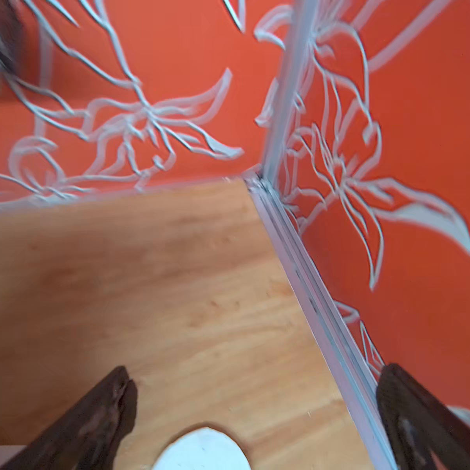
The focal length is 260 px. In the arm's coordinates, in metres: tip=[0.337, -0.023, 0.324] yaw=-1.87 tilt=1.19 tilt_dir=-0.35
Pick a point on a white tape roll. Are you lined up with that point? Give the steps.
White tape roll: pixel (203, 449)
Spot straight below the gripper: (224, 448)
Offset right in the picture ≈ -0.024 m
Offset up in the picture ≈ -0.002 m
Picture right, in the arm's axes = (cos(yaw), sin(yaw)) = (cos(-1.87), sin(-1.87)) = (-0.295, -0.956)
Picture up, in the arm's axes = (-sin(yaw), cos(yaw)) = (0.956, -0.295)
Move = offset right × picture right + offset up × picture up = -0.024 × (-0.295, -0.956) + (-0.002) × (0.956, -0.295) = (0.005, 0.024) m
Target = tip + move = (0.337, -0.023) + (0.005, 0.024) = (0.342, 0.001) m
Distance to move = √(0.005² + 0.024²) = 0.025 m
Lined up (within 0.02 m)? 0.025 ≥ 0.02, so no
